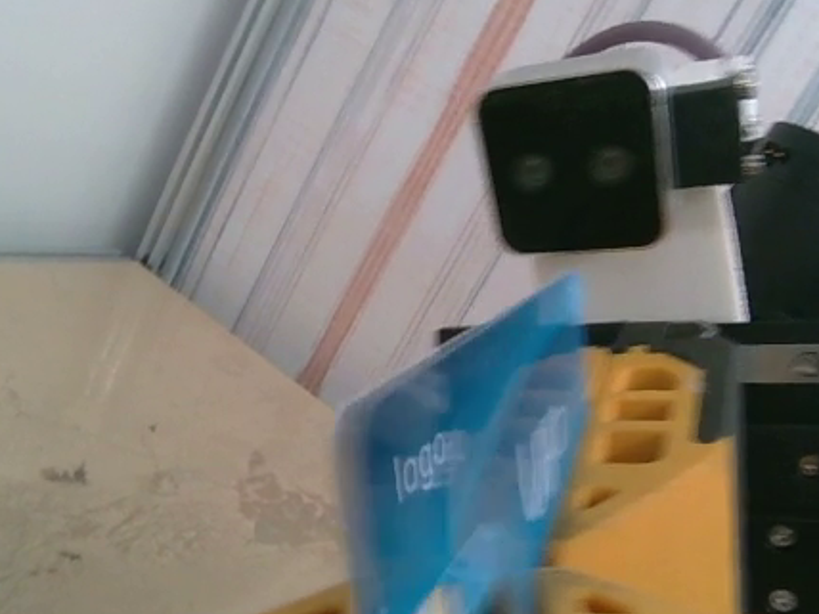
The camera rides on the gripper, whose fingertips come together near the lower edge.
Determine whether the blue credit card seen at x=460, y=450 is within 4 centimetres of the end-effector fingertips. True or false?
true
